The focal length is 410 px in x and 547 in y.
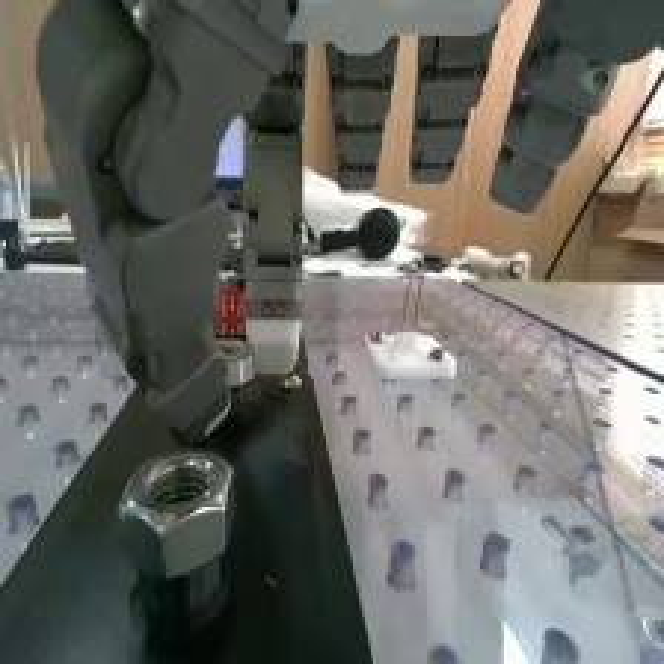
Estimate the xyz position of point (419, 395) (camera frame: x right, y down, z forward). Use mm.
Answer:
(37, 22, 179)

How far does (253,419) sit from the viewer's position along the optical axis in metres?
0.138

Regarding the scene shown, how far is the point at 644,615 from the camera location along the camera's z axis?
0.087 meters

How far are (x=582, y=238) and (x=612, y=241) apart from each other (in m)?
0.187

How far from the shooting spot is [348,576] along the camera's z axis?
83 millimetres

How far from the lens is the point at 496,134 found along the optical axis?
2615mm

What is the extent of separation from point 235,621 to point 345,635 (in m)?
0.020

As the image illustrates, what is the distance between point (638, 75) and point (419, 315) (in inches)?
131.91

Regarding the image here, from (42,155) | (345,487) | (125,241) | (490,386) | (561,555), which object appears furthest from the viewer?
(42,155)

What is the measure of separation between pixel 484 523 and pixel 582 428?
0.076m

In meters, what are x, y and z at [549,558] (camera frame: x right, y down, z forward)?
(0.053, 0.043, 0.100)

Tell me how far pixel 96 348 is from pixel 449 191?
8.574 ft

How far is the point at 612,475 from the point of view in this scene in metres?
0.132

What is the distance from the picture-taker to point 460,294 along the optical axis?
0.372m

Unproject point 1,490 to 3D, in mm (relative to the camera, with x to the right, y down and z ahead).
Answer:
(-94, 34, 114)

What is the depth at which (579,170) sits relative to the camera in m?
2.765

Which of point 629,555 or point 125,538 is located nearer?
point 125,538

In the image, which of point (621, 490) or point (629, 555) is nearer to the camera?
point (629, 555)

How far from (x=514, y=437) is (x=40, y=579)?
0.473 ft

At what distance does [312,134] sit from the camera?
2559mm

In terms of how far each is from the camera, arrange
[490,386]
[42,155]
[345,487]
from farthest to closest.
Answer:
1. [42,155]
2. [490,386]
3. [345,487]

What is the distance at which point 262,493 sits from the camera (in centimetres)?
10.4

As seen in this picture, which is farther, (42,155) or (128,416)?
(42,155)
